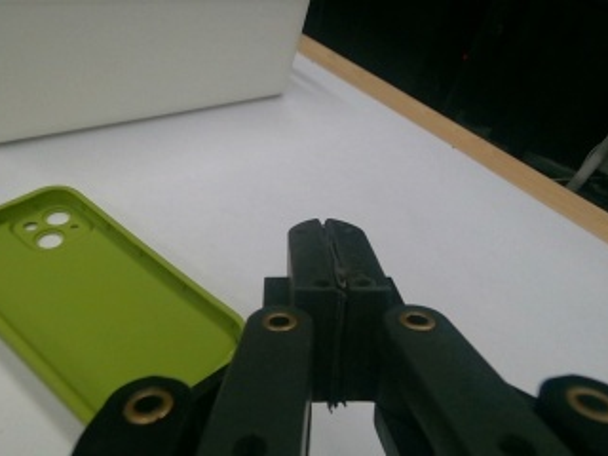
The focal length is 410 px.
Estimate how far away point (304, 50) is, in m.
0.574
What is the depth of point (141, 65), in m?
0.293
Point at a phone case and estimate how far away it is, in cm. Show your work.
Location: (97, 312)
Opposite edges: (21, 356), (138, 241)
Size in the image = sqrt((138 - 21)^2 + (356 - 241)^2) = 164 px
Actual size ≈ 7.6 cm
Depth = focal length * actual size / size in the image = 410 * 7.6 / 164 = 19.0 cm
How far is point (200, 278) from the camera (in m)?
0.227
